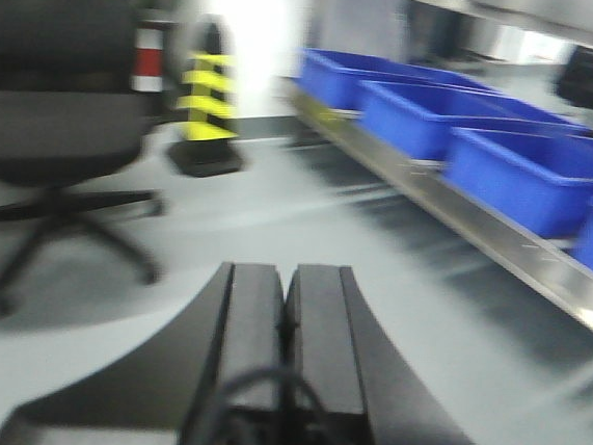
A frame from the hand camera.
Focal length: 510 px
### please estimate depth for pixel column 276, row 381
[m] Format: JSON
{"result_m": 0.08}

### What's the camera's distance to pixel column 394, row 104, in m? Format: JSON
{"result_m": 1.65}

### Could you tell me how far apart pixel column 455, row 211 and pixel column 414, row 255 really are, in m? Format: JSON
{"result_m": 0.44}

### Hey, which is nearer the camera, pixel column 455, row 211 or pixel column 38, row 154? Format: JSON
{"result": "pixel column 38, row 154"}

